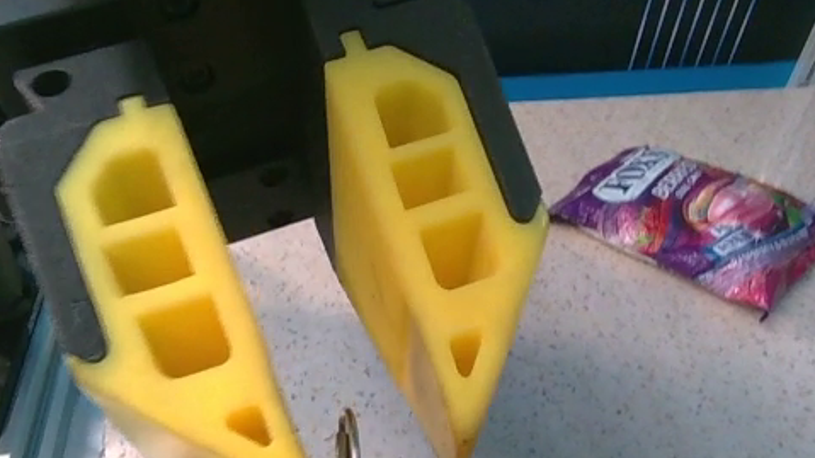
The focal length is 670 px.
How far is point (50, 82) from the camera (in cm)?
10.6
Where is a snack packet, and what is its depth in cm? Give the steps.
Location: (734, 234)
Opposite edges: (590, 172), (806, 268)
Apparent span = √((806 - 590)² + (268 - 172)²) = 236 px
Physical span ≈ 15.6 cm
Distance from the camera = focal length · physical span / apparent span = 670 · 15.6 / 236 = 44.3 cm
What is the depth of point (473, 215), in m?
0.102
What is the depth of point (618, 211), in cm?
44.9
